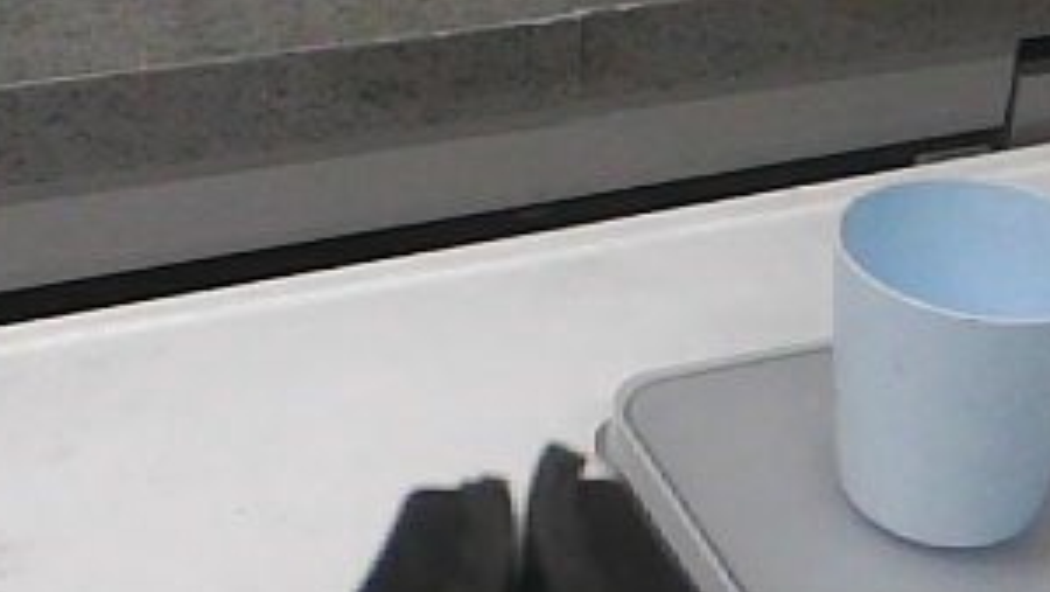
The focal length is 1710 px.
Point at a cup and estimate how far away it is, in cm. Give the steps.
Pixel: (1013, 292)
Endpoints: (980, 180), (980, 544)
Apparent size = 544 - 180 = 364 px
Actual size ~ 10.1 cm
Depth = focal length * actual size / apparent size = 1710 * 10.1 / 364 = 47.4 cm
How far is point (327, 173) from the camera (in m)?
0.660
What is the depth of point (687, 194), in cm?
73.5
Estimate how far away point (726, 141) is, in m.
0.723
